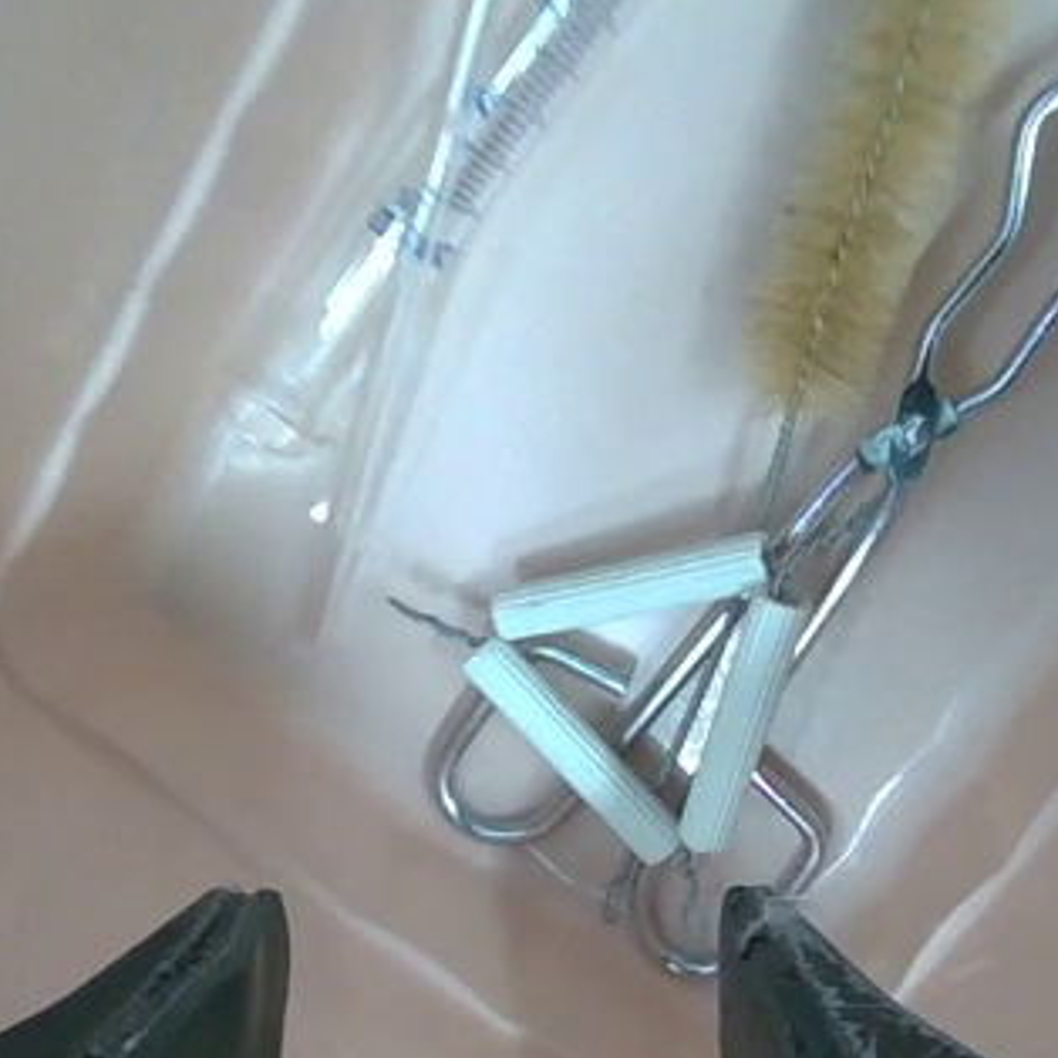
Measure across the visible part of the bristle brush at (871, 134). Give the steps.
Physical size: about 2.5 cm
Edge pixels: (823, 119), (961, 163)
Apparent size = sqrt((961 - 823)^2 + (163 - 119)^2) = 145 px
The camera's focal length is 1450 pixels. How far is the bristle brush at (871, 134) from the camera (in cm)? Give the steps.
Depth = focal length * physical size / apparent size = 1450 * 2.5 / 145 = 25.0 cm
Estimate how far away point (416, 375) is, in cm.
28.2
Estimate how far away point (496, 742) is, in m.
0.299
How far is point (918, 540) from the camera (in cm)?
27.2
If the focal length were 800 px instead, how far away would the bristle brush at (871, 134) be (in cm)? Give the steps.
Depth = focal length * physical size / apparent size = 800 * 2.5 / 145 = 13.8 cm
